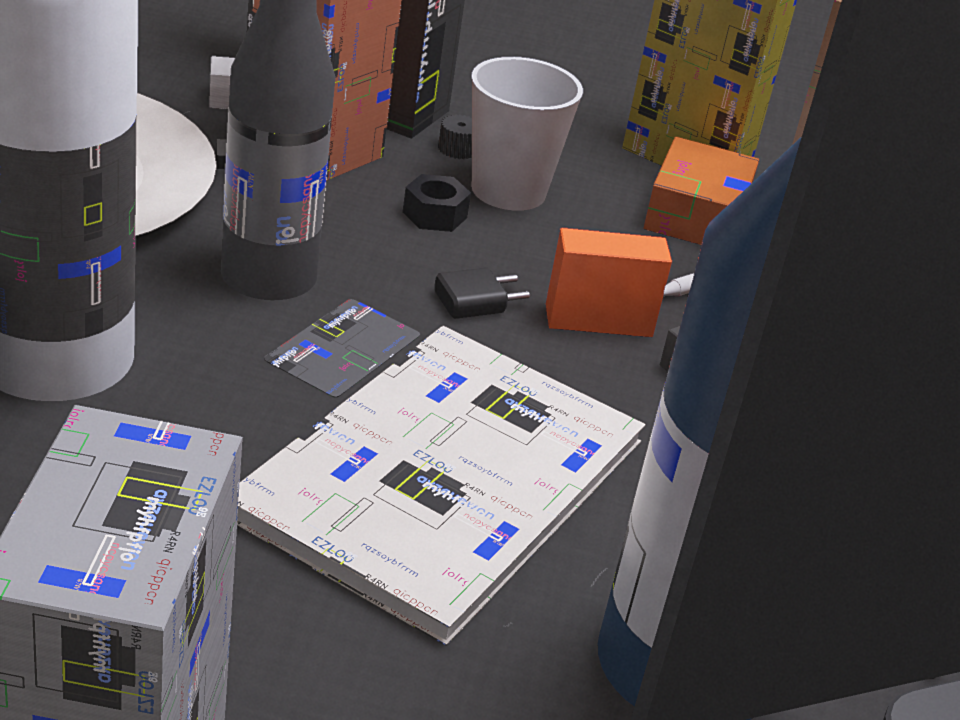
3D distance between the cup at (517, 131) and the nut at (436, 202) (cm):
7.1
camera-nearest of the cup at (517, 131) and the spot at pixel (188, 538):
spot at pixel (188, 538)
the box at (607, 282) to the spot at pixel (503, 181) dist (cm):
14.9
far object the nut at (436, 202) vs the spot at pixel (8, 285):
nut at (436, 202)
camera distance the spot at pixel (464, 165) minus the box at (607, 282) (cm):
17.1
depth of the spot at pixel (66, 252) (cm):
79.4
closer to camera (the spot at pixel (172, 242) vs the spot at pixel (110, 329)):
spot at pixel (110, 329)
